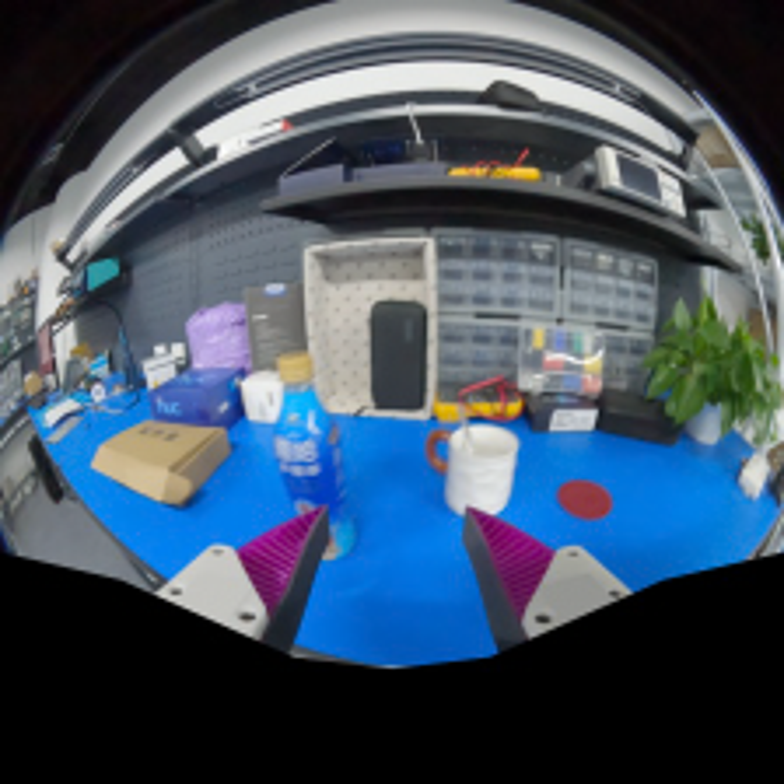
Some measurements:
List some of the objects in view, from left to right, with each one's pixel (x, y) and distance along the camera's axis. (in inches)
- brown cardboard box: [159, 460], 13.2 in
- blue box: [194, 397], 20.2 in
- purple bag: [218, 337], 25.7 in
- white mug: [264, 393], 23.4 in
- blue plastic bottle: [309, 453], 9.5 in
- white fabric storage bin: [344, 281], 24.5 in
- black rectangular case: [397, 330], 22.1 in
- white mug: [481, 463], 12.3 in
- clear plastic drawer cabinet: [481, 274], 22.9 in
- black rectangular case: [540, 411], 20.6 in
- red round coaster: [582, 498], 13.5 in
- clear plastic drawer cabinet: [600, 285], 20.8 in
- black rectangular case: [628, 414], 18.1 in

